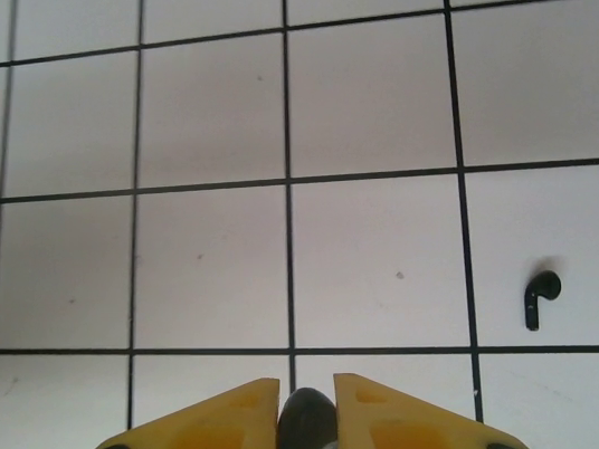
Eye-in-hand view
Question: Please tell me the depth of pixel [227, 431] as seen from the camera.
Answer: 0.068 m

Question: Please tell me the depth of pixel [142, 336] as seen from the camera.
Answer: 0.266 m

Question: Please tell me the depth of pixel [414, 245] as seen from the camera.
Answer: 0.250 m

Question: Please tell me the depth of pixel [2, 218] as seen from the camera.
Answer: 0.295 m

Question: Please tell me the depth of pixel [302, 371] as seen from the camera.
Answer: 0.248 m

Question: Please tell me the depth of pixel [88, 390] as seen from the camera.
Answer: 0.266 m

